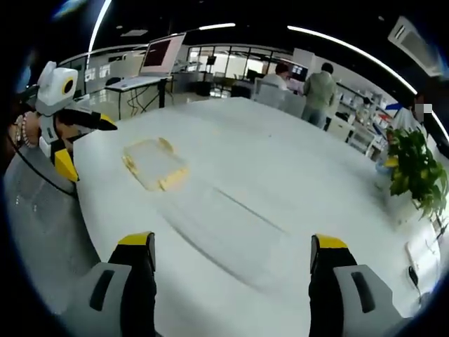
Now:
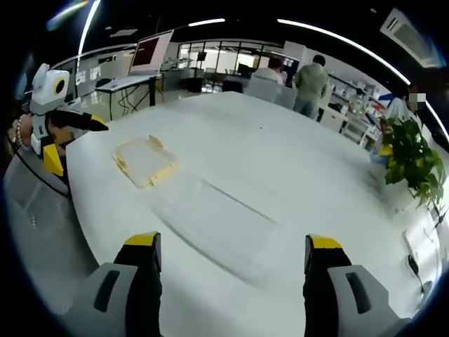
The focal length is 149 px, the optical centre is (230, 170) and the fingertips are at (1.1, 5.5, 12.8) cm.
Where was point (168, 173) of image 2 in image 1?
[178, 177]
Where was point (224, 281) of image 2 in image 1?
[230, 286]
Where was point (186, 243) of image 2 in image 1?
[194, 248]
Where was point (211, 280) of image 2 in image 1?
[217, 285]
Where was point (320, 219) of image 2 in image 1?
[325, 227]
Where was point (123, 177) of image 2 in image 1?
[132, 179]
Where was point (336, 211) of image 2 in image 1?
[341, 220]
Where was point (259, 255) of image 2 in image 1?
[265, 262]
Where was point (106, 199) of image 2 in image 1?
[113, 200]
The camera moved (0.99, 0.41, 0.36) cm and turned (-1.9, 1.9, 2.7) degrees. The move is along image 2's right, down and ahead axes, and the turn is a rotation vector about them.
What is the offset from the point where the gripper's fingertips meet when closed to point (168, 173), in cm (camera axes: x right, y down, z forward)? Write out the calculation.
Match in image 1: (178, 177)
Lens distortion: small
With the camera's turn undone = (178, 177) rotated by (1.9, -1.9, -2.7) degrees = (173, 175)
Parallax in x = 173 − 168 = 5 px, too small to triangulate
Estimated depth ≈ 28.0 cm
Right of the camera ≈ -12.3 cm
Down from the camera ≈ 0.5 cm
Offset = (right, down, depth) − fingertips = (-12.3, 0.5, 28.0) − (1.1, 5.5, 12.8) = (-13.4, -5.0, 15.2) cm
Is that point where the fingertips would close? no
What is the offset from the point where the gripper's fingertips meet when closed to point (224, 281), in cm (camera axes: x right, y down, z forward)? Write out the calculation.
Match in image 1: (230, 286)
Lens distortion: too large to triangulate
Estimated depth ≈ 14.8 cm
Right of the camera ≈ -0.7 cm
Down from the camera ≈ 13.8 cm
Offset = (right, down, depth) − fingertips = (-0.7, 13.8, 14.8) − (1.1, 5.5, 12.8) = (-1.8, 8.3, 2.0) cm
Is that point where the fingertips would close? no
